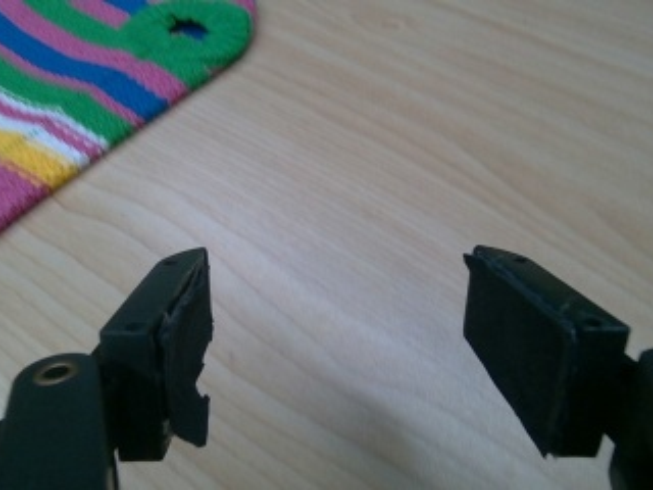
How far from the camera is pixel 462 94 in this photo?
0.22m

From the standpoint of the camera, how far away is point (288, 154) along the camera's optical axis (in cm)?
19.4

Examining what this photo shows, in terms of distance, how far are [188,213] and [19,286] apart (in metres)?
0.07

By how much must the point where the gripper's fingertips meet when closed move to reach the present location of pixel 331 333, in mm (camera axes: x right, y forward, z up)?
(-1, 38, -22)

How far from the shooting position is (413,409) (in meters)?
0.14

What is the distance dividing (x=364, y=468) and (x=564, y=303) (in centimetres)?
8.3

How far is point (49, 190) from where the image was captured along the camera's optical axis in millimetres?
174

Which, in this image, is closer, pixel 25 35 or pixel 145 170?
pixel 145 170

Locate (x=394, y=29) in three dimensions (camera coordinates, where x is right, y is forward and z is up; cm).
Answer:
(3.7, 24.7, 11.9)

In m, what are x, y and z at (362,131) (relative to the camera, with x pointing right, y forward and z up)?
(0.016, 0.203, 0.052)

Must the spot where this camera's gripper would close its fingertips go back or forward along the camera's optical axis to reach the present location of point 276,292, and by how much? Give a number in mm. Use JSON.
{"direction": "forward", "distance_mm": 45}

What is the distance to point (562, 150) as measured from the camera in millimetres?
204

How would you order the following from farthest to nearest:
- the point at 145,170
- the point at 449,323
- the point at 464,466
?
1. the point at 145,170
2. the point at 449,323
3. the point at 464,466

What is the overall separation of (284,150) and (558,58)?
0.16 metres

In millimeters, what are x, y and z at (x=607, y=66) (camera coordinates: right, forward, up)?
(145, 237, 93)

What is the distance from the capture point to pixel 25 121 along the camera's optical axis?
0.624 ft

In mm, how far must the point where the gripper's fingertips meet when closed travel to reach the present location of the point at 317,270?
51

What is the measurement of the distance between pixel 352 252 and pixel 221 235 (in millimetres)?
51

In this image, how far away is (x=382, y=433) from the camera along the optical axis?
135 mm

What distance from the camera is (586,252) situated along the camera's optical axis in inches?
6.89

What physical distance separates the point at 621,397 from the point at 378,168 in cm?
13.5

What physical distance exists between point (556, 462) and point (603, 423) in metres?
0.07

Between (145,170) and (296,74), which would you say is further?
(296,74)

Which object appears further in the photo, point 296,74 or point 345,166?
point 296,74

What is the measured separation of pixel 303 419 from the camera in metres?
0.14

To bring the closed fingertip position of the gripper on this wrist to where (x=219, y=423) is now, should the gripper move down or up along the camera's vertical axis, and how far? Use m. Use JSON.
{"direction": "down", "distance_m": 0.046}

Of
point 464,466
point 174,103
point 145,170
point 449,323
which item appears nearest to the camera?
point 464,466
